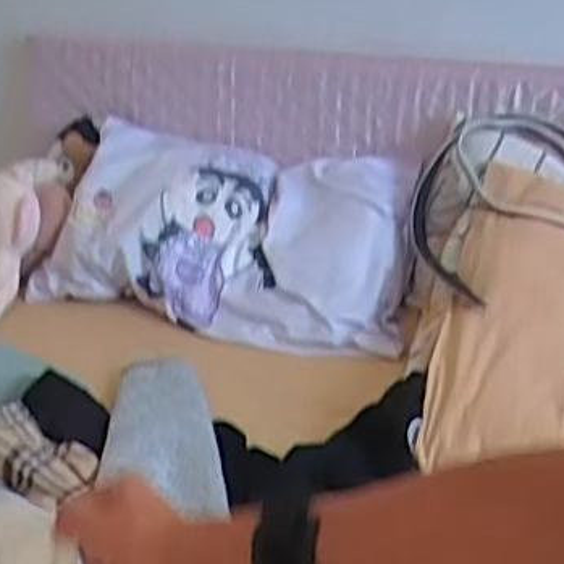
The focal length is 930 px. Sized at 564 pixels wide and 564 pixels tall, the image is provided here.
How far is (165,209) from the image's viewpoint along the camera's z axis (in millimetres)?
1475

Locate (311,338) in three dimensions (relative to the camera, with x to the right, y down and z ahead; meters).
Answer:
(0.044, 0.086, 1.429)

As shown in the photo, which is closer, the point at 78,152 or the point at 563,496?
the point at 563,496

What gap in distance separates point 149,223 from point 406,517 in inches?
42.88

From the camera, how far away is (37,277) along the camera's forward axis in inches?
59.07

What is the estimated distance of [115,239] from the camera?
57.45 inches

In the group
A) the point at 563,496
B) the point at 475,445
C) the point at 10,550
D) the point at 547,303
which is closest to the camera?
the point at 563,496

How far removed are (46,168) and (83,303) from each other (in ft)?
0.870

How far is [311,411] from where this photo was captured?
142.4 cm

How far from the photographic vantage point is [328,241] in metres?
1.454

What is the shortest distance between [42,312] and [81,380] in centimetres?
12.8

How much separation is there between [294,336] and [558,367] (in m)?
0.389

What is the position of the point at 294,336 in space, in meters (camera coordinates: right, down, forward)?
(0.019, 0.084, 1.434)

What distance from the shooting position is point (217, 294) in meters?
1.477

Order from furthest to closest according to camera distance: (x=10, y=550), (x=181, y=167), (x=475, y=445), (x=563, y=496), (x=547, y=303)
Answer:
(x=181, y=167)
(x=547, y=303)
(x=475, y=445)
(x=10, y=550)
(x=563, y=496)

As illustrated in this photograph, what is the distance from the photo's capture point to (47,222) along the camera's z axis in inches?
60.66

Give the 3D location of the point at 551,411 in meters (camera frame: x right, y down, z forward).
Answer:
(0.350, 0.168, 1.233)

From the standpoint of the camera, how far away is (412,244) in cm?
148.3

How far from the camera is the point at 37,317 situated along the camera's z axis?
1460 mm

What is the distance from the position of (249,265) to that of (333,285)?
14.5cm

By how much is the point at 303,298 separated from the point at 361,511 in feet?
3.303

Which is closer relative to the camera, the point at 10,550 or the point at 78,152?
the point at 10,550

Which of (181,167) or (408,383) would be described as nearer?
(408,383)
